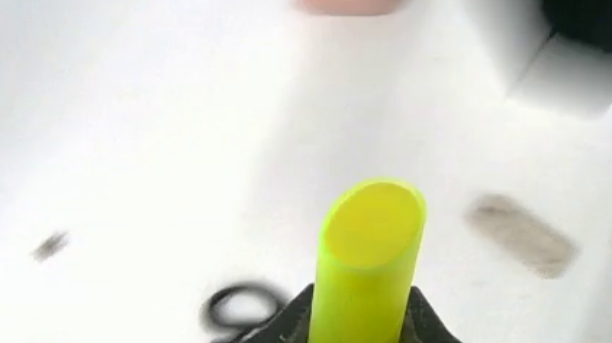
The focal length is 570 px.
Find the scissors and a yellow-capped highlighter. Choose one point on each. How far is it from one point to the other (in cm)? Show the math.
Scissors: pixel (218, 316), depth ≈ 35.6 cm
Yellow-capped highlighter: pixel (373, 229), depth ≈ 8.9 cm
Gap in the image plane ≈ 11.5 cm
Depth gap = 35.6 - 8.9 = 26.7 cm
Total distance = √(gap in the image plane² + depth gap²) = √(11.5² + 26.7²) = 29.1 cm
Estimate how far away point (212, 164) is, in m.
0.375
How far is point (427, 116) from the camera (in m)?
0.343
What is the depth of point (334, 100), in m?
0.360
